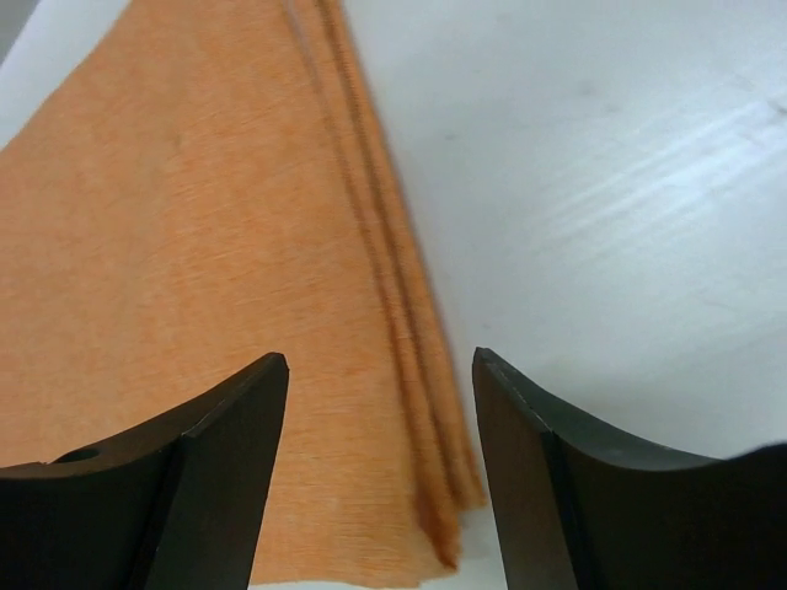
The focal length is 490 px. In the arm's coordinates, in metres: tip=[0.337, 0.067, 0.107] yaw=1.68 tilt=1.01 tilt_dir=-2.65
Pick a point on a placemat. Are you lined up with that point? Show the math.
Placemat: pixel (185, 245)
Spot straight below the gripper: (477, 344)
Error right in the picture ≈ -0.185 m
Error up in the picture ≈ 0.058 m
Picture right, in the arm's axes = (cos(yaw), sin(yaw)) = (cos(1.68), sin(1.68)) = (-0.109, 0.994)
Picture up, in the arm's axes = (-sin(yaw), cos(yaw)) = (-0.994, -0.109)
Move = error right * picture right + error up * picture up = -0.185 * (-0.109, 0.994) + 0.058 * (-0.994, -0.109) = (-0.037, -0.190) m
New position = tip + move = (0.337, 0.067) + (-0.037, -0.190) = (0.300, -0.123) m
Length of the move = sqrt((-0.037)^2 + (-0.190)^2) = 0.194 m
Lined up (within 0.02 m)? 0.194 >= 0.02, so no
